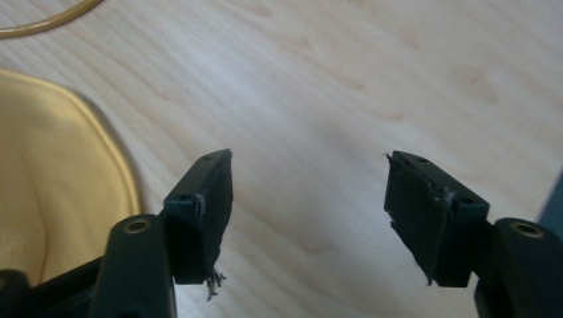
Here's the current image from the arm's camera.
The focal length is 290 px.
lens-to-hat brim at (59, 192) distance: 14.7 cm.
depth of point (527, 163): 19.8 cm.
point (242, 115) z-depth: 18.2 cm.
sensor-to-point (482, 12) distance: 23.1 cm.
spatial distance the hat brim at (59, 192) to point (369, 302): 17.7 cm.
farther target (point (441, 273), point (138, 117)): Point (138, 117).
